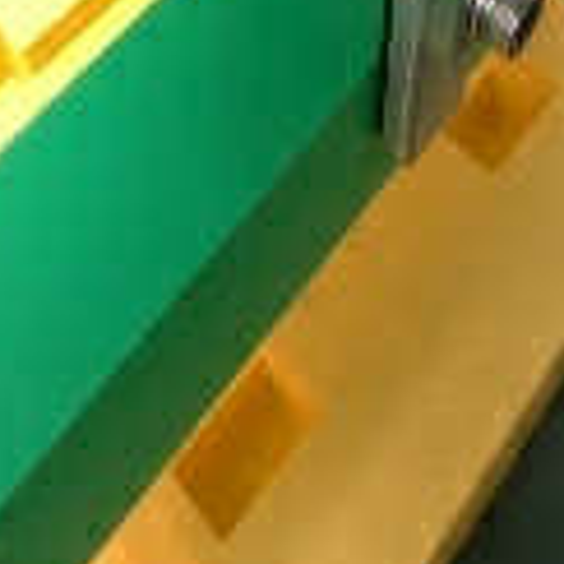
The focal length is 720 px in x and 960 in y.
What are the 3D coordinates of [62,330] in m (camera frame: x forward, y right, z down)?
(0.116, -0.035, 0.006)

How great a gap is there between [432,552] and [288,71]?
86 mm

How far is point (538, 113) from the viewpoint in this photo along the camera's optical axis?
220mm

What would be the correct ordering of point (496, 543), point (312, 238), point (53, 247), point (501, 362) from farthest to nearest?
point (496, 543) → point (501, 362) → point (312, 238) → point (53, 247)

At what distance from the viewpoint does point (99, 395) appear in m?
0.113

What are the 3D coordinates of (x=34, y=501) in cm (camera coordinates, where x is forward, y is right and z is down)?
(11.2, -3.7, 2.5)

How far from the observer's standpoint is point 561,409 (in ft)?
0.743

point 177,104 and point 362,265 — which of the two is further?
point 362,265

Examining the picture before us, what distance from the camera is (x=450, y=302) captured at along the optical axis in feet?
0.605

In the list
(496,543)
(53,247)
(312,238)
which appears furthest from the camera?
(496,543)

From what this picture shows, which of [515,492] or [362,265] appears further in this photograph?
[515,492]

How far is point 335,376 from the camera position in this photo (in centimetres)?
18.0

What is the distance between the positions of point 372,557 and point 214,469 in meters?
0.050

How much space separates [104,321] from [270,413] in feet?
0.298

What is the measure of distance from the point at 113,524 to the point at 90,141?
2.07 inches

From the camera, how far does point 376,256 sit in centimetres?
19.2

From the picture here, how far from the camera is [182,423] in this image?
0.453ft

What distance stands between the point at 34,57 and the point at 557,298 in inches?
6.77

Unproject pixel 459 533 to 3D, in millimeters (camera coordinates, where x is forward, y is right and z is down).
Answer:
(186, 45, 47)

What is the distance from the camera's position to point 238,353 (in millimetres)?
144

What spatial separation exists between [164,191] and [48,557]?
1.93 inches

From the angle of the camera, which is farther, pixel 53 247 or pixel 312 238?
pixel 312 238

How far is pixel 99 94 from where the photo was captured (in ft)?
0.433
